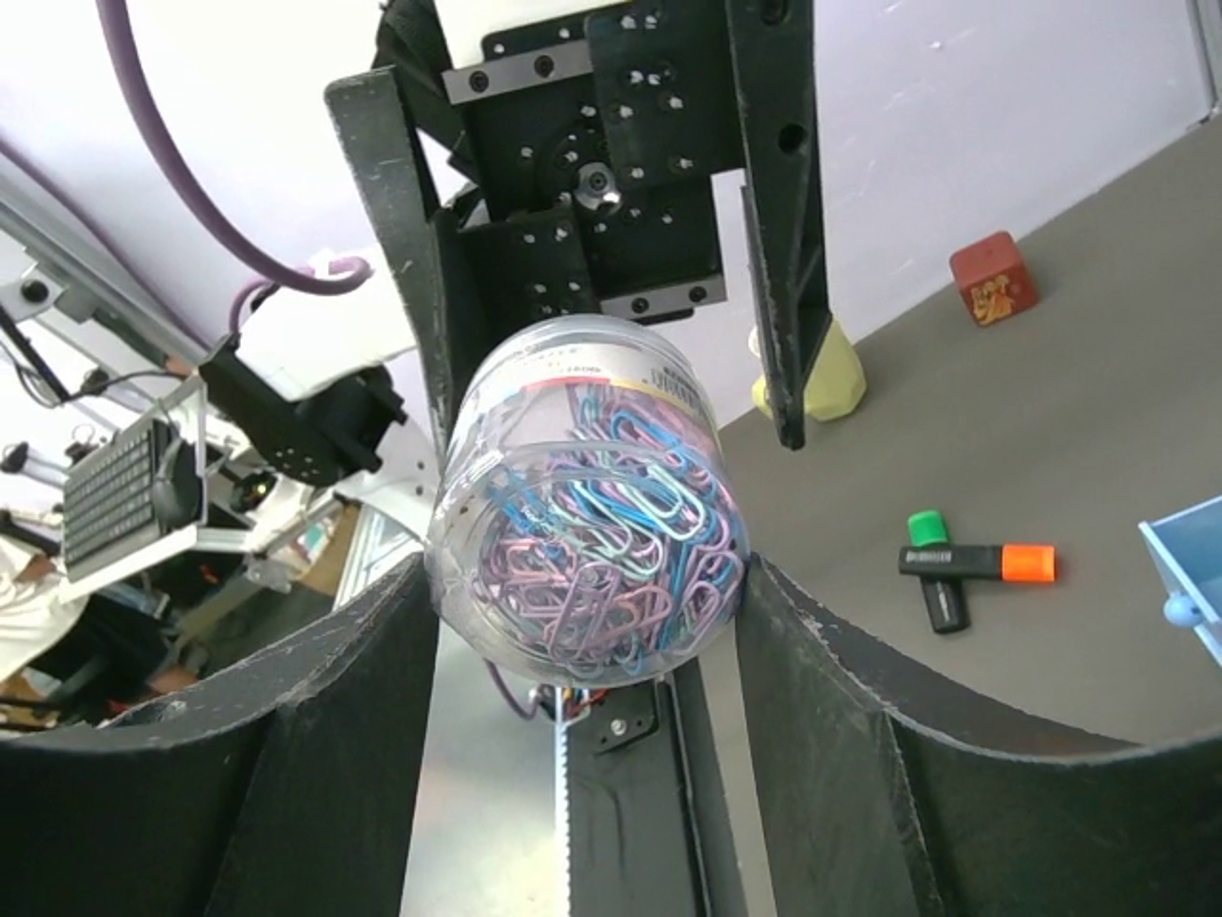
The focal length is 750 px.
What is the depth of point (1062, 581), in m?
0.521
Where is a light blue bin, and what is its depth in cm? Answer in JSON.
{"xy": [1186, 543], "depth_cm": 44.2}
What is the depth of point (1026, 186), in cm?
79.3
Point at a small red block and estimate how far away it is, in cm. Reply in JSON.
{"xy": [990, 272], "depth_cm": 67.3}
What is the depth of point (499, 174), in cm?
24.1
